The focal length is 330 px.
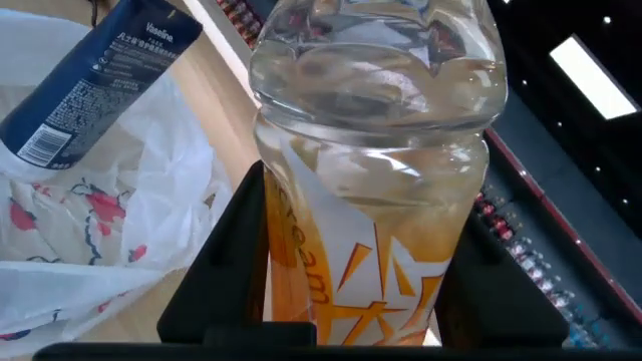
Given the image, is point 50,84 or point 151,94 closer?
point 50,84

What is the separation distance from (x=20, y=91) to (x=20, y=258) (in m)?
0.172

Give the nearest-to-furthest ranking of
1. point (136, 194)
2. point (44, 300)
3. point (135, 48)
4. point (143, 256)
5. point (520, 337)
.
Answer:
point (520, 337) → point (44, 300) → point (135, 48) → point (143, 256) → point (136, 194)

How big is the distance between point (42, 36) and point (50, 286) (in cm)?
20.9

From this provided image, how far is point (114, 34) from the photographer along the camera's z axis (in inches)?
8.80

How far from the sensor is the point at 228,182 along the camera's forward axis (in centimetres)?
38.7

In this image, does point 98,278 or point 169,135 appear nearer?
point 98,278

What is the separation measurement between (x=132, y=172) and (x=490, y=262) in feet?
1.250

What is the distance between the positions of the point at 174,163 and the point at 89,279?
178mm

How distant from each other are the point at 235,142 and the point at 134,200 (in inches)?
8.92

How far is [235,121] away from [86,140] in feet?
0.957

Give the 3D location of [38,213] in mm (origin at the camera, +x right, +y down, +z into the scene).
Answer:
(-234, 28, 275)

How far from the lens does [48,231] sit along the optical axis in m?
0.273

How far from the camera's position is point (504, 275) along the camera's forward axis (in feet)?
0.252

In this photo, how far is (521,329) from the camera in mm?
65

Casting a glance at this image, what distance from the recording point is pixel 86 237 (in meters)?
0.298

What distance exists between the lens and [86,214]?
312mm

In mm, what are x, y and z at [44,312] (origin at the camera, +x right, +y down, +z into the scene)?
(-174, 85, 210)

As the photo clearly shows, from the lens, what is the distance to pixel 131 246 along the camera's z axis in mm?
320

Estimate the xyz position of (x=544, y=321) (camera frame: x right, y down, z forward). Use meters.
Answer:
(0.045, 0.029, 0.066)

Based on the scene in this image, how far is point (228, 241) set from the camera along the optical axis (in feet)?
0.280

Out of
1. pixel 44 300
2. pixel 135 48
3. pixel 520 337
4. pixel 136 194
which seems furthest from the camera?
pixel 136 194

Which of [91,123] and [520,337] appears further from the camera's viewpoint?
[91,123]
